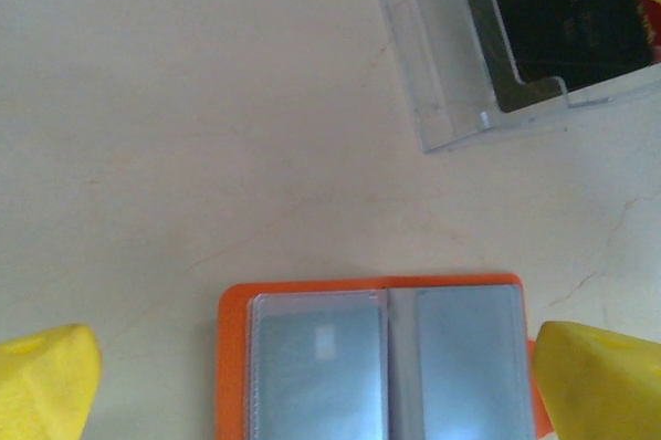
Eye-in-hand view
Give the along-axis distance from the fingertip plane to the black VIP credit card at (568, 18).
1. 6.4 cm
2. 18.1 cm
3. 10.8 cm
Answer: 3. 10.8 cm
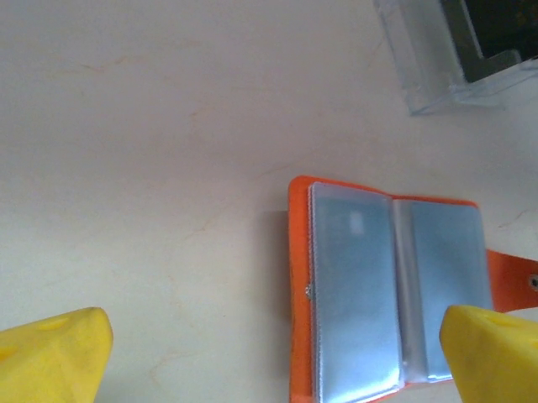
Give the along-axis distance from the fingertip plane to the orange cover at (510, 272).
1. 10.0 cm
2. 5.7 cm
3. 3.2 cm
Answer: 1. 10.0 cm
